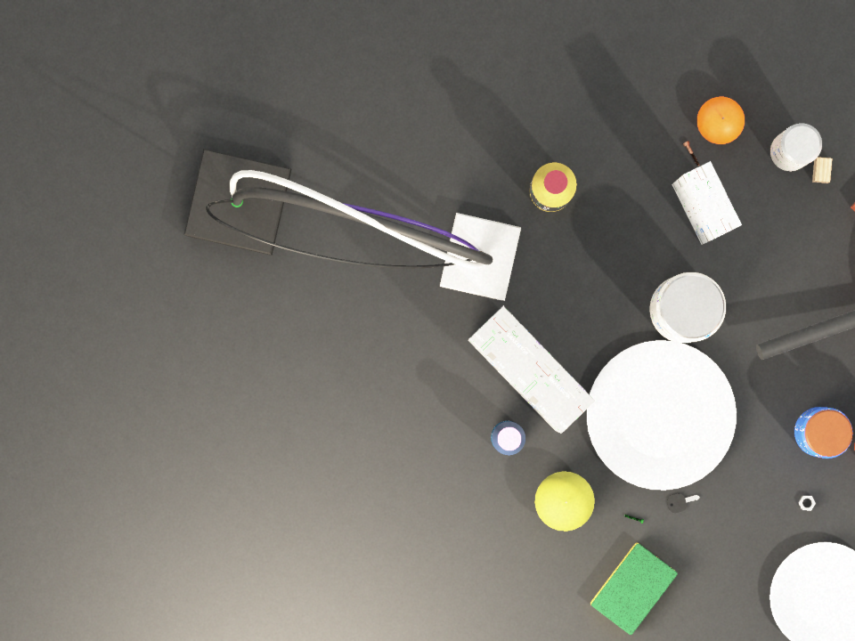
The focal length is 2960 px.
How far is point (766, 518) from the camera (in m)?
3.94
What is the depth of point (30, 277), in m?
3.95
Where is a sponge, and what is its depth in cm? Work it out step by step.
Pixel: (633, 588)
Edge pixels: (610, 620), (657, 557)
Apparent size = √((657 − 610)² + (620 − 557)²) = 79 px
Real size ≈ 10.3 cm
Depth = focal length × real size / apparent size = 2960 × 10.3 / 79 = 385.9 cm
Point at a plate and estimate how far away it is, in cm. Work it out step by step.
Pixel: (662, 415)
Edge pixels: (587, 414), (736, 414)
Apparent size = 736 − 587 = 149 px
Real size ≈ 19.7 cm
Depth = focal length × real size / apparent size = 2960 × 19.7 / 149 = 391.4 cm
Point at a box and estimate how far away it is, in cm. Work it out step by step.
Pixel: (531, 370)
Edge pixels: (485, 322), (577, 418)
Apparent size = √((577 − 485)² + (418 − 322)²) = 133 px
Real size ≈ 16.7 cm
Depth = focal length × real size / apparent size = 2960 × 16.7 / 133 = 371.7 cm
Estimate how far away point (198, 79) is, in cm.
395.5
